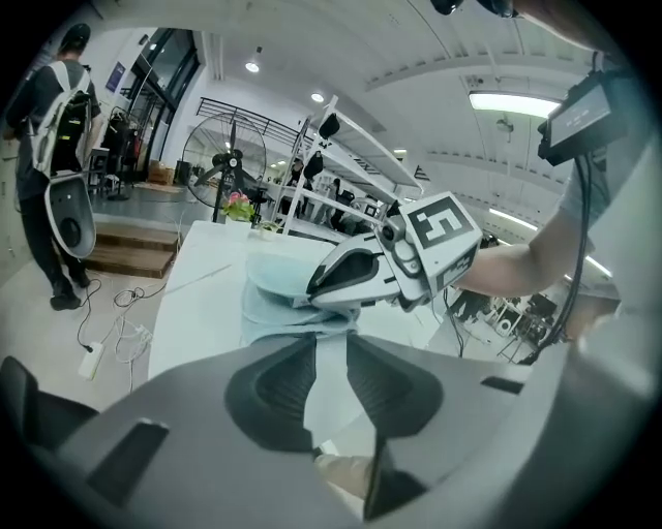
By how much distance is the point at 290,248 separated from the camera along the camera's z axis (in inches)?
22.66

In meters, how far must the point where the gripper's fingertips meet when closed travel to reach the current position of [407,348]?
0.047

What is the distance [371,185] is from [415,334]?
1.930 meters

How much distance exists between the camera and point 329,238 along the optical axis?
5.721 ft

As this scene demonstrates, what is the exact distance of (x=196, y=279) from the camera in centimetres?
23.2

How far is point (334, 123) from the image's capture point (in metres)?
1.117

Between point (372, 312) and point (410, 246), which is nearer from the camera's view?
point (410, 246)

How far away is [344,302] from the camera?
0.550ft

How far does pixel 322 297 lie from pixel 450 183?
4.933 m

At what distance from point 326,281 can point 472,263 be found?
0.177 metres

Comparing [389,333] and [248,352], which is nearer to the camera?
[248,352]

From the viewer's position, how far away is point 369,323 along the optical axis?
31.7 cm

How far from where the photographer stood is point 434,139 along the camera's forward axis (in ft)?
6.817

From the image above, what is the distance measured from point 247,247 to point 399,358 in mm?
478

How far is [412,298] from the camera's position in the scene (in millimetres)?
144

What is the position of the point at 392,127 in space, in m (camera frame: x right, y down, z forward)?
(1.051, -2.259, 2.049)

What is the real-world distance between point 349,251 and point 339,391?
0.583 ft

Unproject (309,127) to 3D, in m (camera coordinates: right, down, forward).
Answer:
(-0.252, -1.664, 1.580)

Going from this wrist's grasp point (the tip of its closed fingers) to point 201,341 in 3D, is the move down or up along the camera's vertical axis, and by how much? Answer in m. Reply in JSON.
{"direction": "down", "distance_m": 0.044}

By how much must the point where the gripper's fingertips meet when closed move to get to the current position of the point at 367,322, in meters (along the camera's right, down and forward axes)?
(0.073, 0.079, 0.208)

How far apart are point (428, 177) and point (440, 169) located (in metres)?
0.371

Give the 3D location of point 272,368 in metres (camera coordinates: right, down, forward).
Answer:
(-0.030, 0.057, 0.070)

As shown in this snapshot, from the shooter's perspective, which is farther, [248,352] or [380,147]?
[380,147]

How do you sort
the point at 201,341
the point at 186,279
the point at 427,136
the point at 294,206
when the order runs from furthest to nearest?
the point at 427,136 > the point at 294,206 > the point at 186,279 > the point at 201,341

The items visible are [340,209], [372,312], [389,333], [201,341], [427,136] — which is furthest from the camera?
[427,136]

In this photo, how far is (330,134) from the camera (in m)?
1.190

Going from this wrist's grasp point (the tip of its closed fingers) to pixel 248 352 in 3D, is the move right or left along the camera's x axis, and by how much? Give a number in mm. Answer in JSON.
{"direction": "left", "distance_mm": 55}
